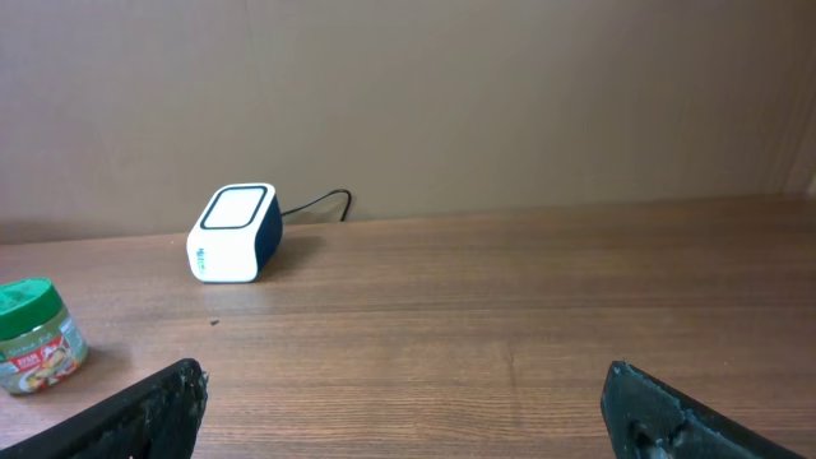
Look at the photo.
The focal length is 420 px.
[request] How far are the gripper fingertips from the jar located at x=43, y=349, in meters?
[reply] 0.414
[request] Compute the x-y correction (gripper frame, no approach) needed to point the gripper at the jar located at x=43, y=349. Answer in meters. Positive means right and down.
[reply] -0.315, 0.173
